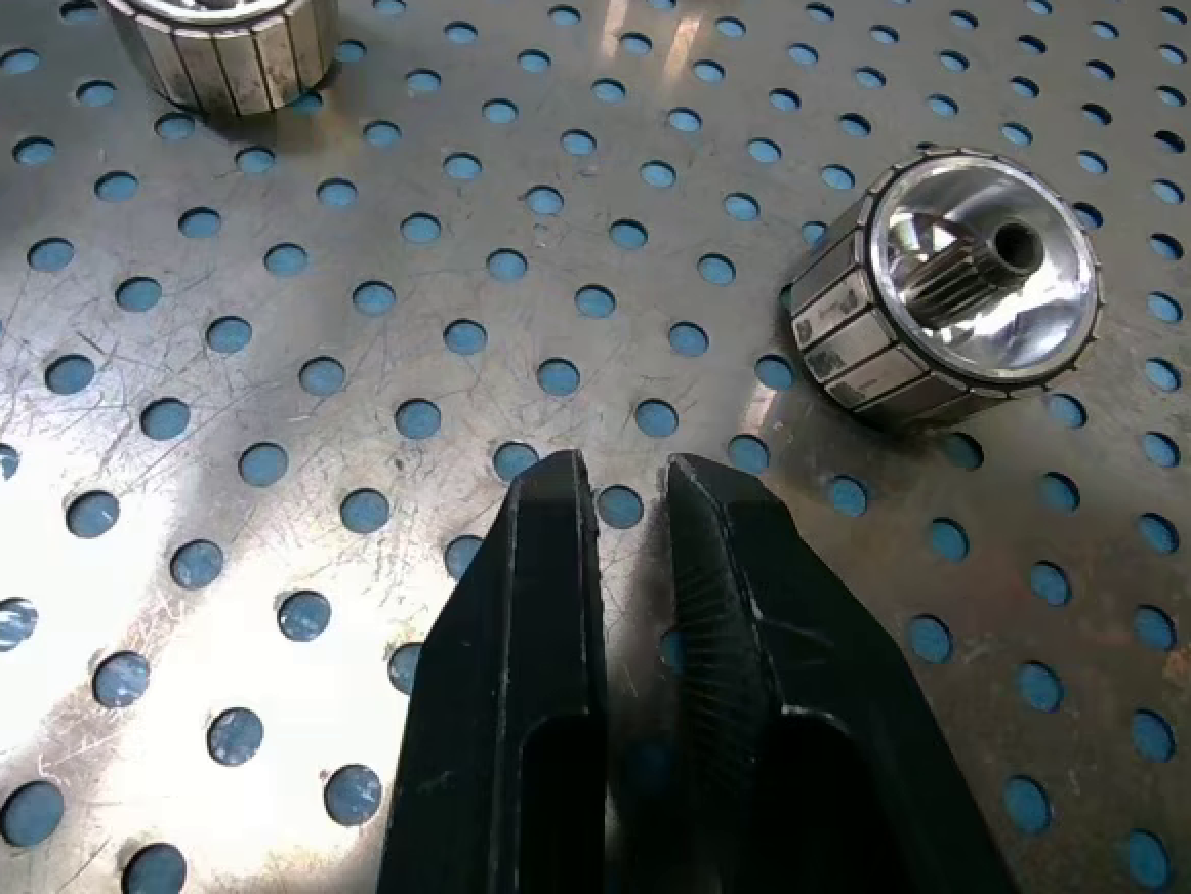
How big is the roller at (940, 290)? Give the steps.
Real size ≈ 3.3 cm
Edge pixels: (884, 177), (994, 398)
Apparent size = √((994 - 884)² + (398 - 177)²) = 247 px
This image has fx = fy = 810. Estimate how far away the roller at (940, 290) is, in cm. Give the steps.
Depth = focal length · real size / apparent size = 810 · 3.3 / 247 = 10.8 cm
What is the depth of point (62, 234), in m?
0.117
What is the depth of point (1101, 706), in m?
0.107
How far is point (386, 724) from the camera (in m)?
0.095
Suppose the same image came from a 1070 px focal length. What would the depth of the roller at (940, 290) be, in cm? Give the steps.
Depth = focal length · real size / apparent size = 1070 · 3.3 / 247 = 14.3 cm
